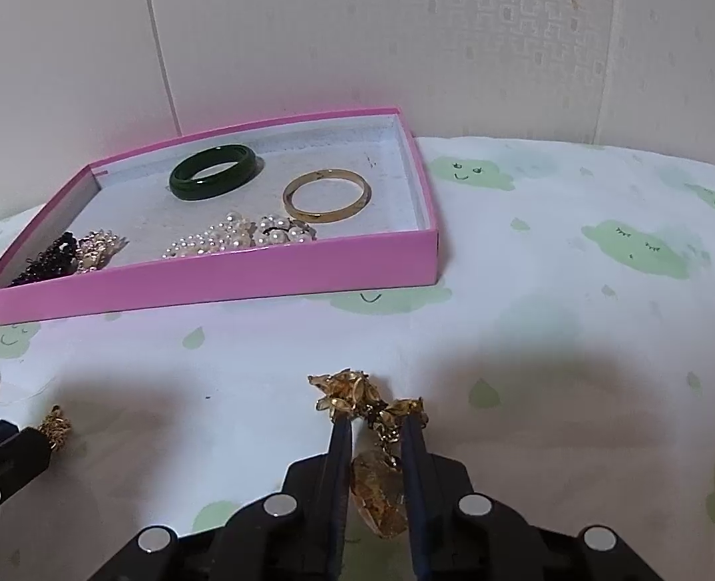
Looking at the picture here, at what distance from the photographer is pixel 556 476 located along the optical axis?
0.114 m

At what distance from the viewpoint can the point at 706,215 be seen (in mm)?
230

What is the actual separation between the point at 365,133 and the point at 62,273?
0.251 m

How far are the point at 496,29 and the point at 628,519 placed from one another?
0.339m

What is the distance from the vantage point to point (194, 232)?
0.808 feet

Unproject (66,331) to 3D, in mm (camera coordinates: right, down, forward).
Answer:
(-166, 19, 190)

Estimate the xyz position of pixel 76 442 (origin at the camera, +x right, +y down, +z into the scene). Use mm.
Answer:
(-122, 62, 137)

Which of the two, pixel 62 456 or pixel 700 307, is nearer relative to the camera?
pixel 62 456

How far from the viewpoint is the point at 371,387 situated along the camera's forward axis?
0.143 meters

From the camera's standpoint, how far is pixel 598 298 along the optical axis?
174 millimetres

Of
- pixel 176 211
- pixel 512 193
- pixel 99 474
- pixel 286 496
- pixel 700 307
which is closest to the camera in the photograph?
pixel 286 496

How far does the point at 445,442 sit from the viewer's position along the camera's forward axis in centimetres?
13.0

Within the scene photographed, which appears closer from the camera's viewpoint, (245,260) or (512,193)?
(245,260)

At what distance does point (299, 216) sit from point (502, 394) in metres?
0.156

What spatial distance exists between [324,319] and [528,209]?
146mm

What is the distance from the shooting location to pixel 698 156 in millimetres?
316

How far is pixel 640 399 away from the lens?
0.428 ft

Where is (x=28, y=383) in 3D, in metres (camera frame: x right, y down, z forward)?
(-0.178, 0.045, 0.163)

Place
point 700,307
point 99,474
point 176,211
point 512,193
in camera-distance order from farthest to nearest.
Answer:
point 176,211
point 512,193
point 700,307
point 99,474

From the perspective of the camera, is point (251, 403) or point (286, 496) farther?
point (251, 403)

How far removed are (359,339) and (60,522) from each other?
14.9 centimetres

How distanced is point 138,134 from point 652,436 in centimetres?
43.2

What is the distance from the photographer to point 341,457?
0.093 metres
